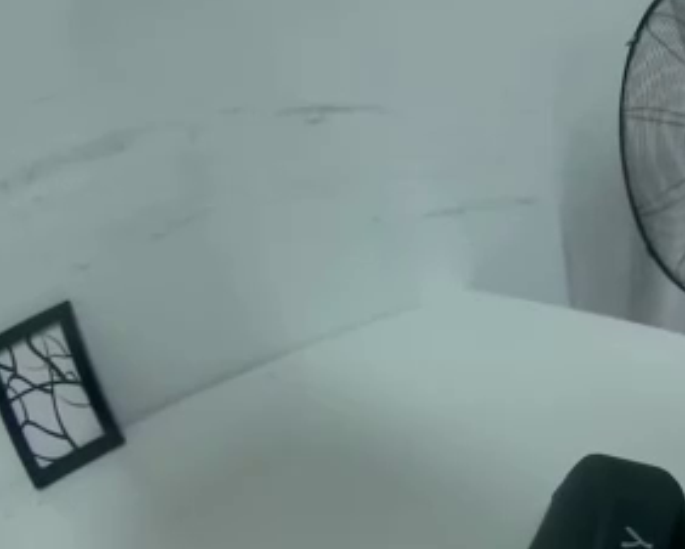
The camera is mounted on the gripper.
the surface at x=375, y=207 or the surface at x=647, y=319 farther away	The surface at x=647, y=319.
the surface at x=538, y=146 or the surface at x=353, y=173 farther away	The surface at x=538, y=146.
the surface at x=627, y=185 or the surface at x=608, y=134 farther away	The surface at x=608, y=134.
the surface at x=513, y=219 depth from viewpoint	64.4 cm.
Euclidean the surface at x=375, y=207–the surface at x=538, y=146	37.8 cm.
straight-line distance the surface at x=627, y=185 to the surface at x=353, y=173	49.0 cm.
